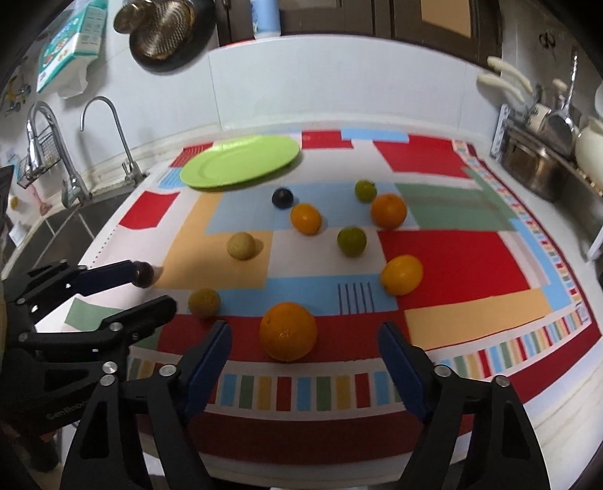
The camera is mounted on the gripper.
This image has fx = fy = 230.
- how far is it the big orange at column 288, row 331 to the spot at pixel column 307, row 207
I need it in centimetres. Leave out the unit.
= 14
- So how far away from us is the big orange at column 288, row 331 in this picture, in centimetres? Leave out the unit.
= 14
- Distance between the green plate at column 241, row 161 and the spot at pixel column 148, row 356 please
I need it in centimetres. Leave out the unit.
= 35
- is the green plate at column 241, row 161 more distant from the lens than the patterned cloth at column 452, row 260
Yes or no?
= yes
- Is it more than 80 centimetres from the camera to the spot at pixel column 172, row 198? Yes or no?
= no
